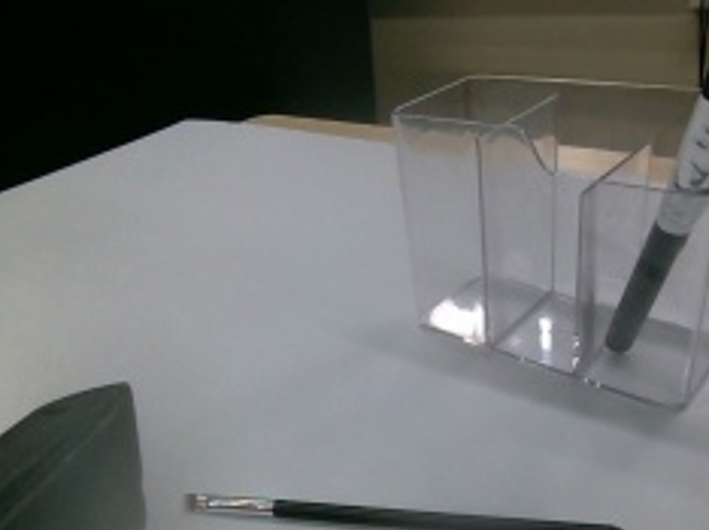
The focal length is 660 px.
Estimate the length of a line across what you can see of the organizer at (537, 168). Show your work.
Real size ≈ 11.4 cm
Edges: (531, 361), (592, 83)
Size in pixels = sqrt((592 - 531)^2 + (361 - 83)^2) = 285 px
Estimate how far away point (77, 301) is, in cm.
38.0
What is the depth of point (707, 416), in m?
0.24
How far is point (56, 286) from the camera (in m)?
0.40
